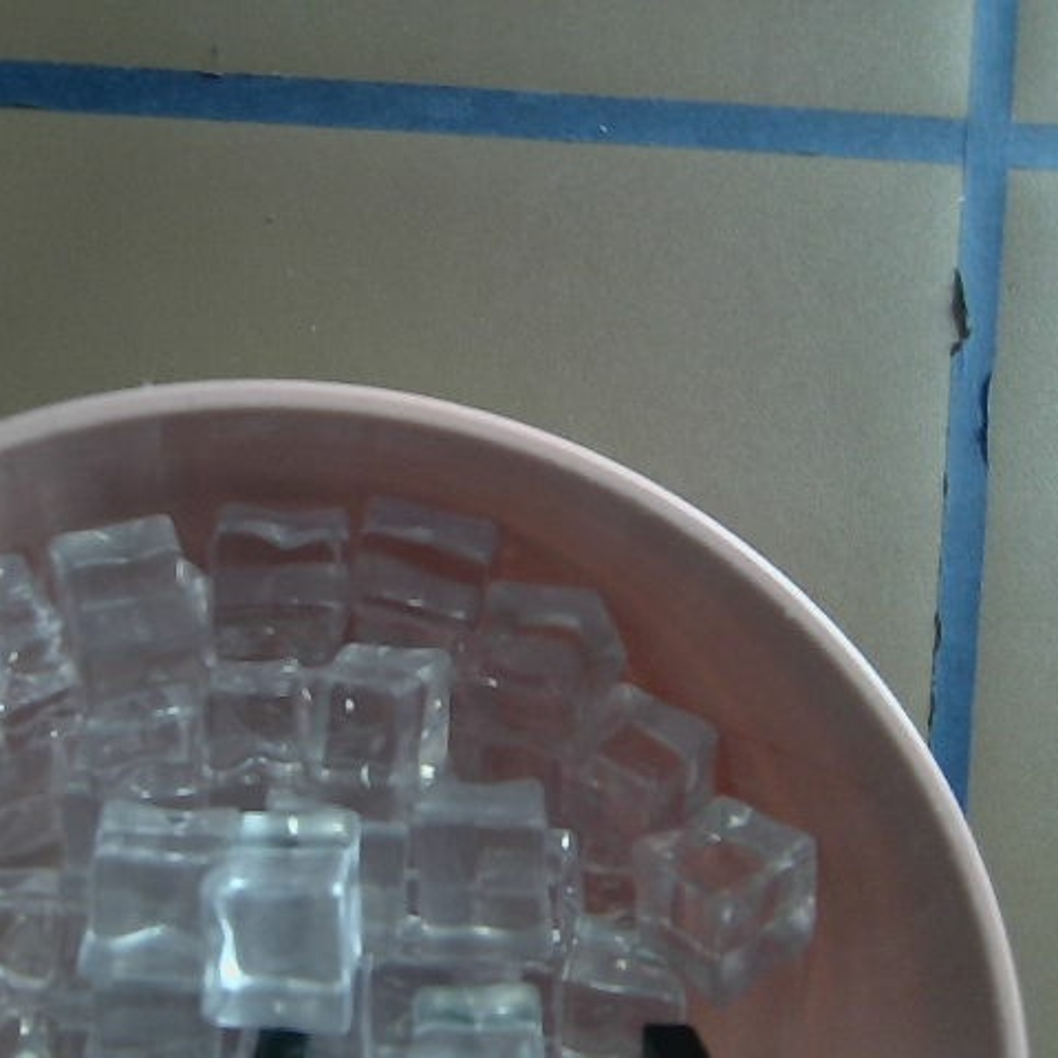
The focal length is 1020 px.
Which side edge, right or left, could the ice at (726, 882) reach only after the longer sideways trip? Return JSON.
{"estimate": "left"}
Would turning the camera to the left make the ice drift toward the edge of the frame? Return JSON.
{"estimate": "yes"}
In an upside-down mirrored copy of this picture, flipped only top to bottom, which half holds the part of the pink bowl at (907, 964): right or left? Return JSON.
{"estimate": "right"}
